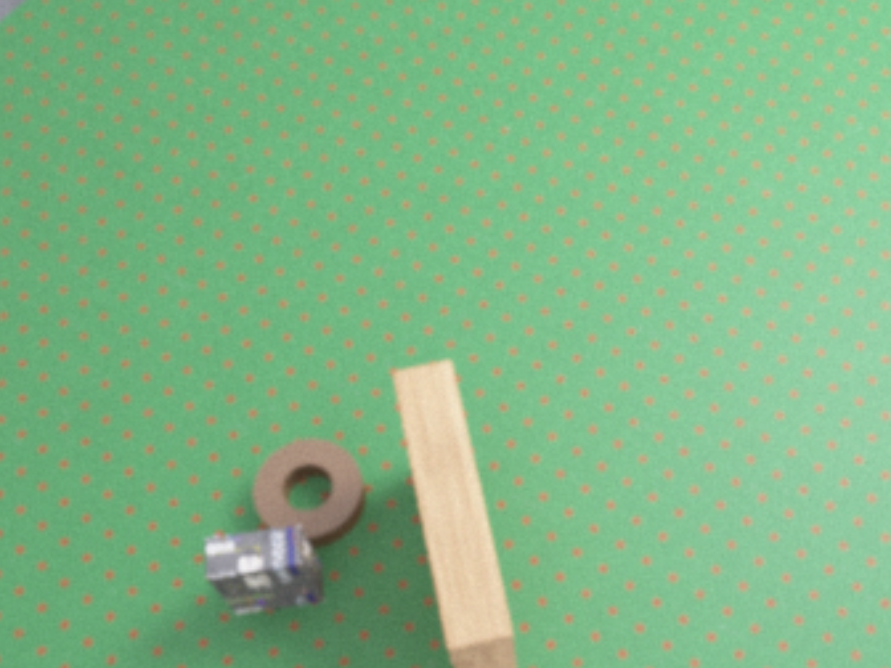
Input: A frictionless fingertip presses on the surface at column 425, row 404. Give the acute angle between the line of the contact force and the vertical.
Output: Approx. 0°
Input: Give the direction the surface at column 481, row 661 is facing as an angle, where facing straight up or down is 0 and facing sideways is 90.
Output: Approx. 90°
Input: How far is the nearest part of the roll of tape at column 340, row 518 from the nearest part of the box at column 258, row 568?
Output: Approx. 12 millimeters
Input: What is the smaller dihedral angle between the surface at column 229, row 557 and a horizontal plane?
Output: Approx. 1°
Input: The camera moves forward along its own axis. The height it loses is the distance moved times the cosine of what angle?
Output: Approx. 32°
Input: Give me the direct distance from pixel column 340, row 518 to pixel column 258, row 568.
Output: Approx. 79 millimeters
